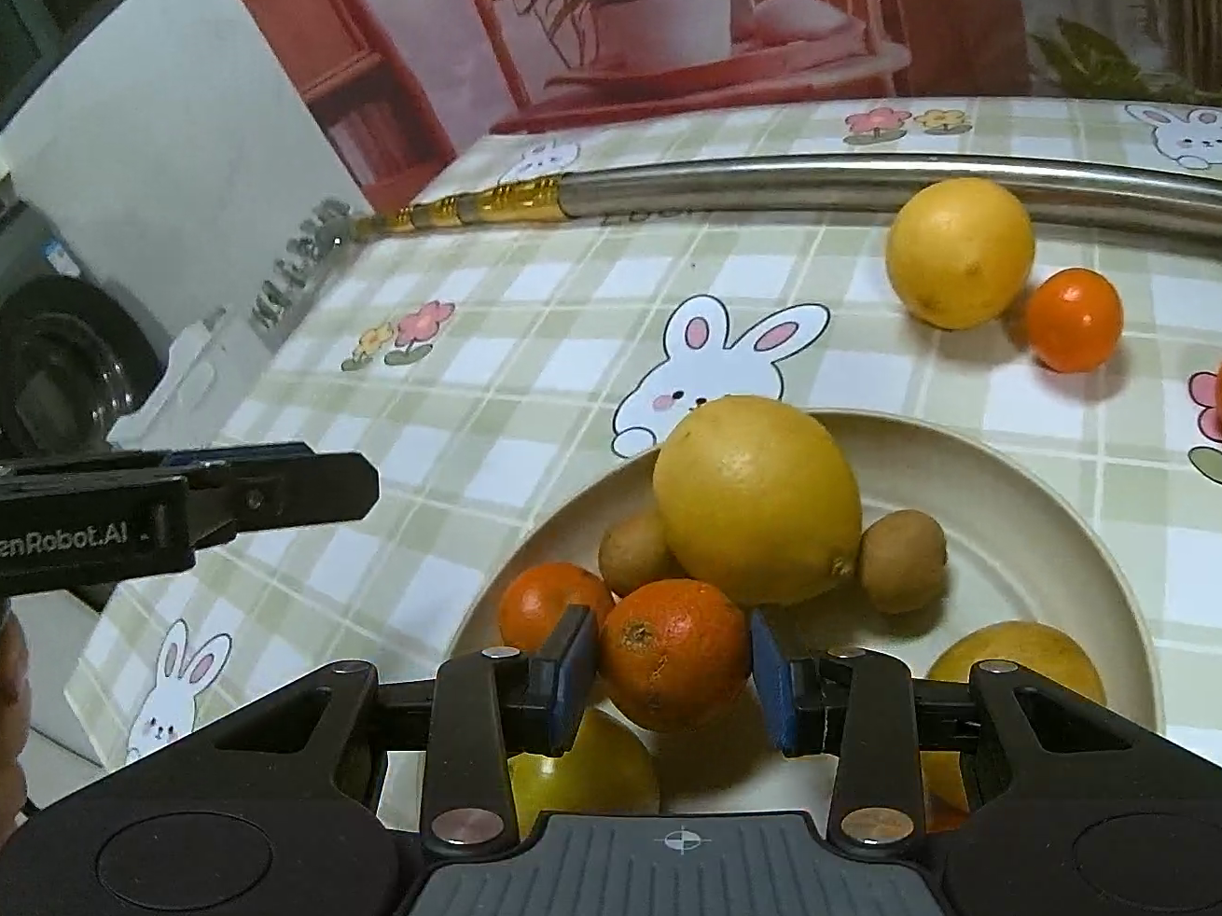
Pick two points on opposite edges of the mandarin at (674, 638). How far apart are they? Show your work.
True size ≈ 3.1 cm
Edge pixels: (668, 579), (683, 726)
Apparent size = √((683 − 668)² + (726 − 579)²) = 148 px
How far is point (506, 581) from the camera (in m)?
0.214
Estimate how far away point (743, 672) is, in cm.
13.7
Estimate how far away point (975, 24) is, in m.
0.484
